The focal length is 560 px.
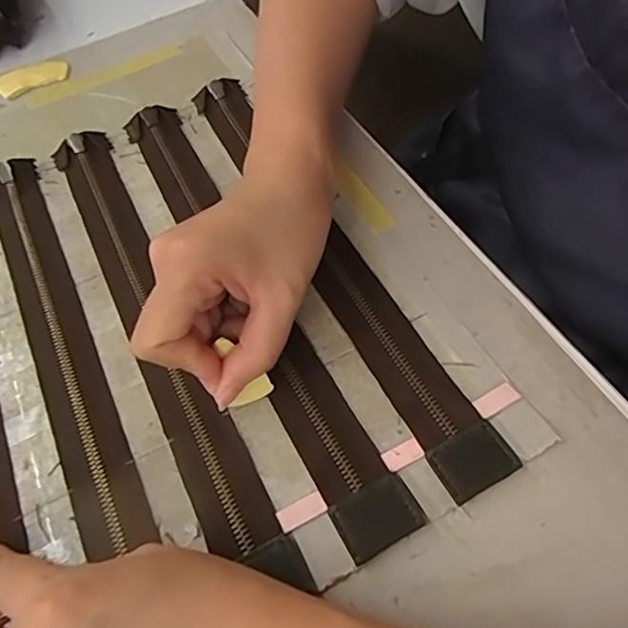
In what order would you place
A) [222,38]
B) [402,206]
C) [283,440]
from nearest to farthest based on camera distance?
[283,440] < [402,206] < [222,38]

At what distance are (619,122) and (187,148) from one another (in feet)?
0.86

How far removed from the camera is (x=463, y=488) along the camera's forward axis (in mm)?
244

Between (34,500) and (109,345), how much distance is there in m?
0.08

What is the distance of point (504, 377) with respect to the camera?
0.27 m

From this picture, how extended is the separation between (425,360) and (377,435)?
47mm

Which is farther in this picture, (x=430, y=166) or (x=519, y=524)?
(x=430, y=166)

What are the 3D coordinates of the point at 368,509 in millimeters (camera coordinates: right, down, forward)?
(24, 86, 244)

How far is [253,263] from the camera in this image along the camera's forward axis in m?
0.25

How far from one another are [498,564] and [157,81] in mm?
385

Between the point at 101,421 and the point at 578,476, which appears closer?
the point at 578,476

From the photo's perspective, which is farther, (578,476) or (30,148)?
(30,148)

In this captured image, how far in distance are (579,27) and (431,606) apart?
0.24 metres

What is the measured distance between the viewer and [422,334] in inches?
11.49

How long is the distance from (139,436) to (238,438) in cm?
5.0

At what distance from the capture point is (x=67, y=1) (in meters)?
0.49

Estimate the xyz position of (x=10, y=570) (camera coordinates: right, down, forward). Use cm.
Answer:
(-11.3, 9.5, 20.7)

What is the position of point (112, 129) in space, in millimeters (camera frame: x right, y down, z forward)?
(-141, -129, 391)

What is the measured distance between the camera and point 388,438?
0.870 ft

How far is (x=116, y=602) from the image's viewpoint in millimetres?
191

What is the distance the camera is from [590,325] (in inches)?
12.35

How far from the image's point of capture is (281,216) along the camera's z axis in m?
0.26

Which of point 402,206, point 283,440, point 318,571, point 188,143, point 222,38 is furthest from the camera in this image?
point 222,38
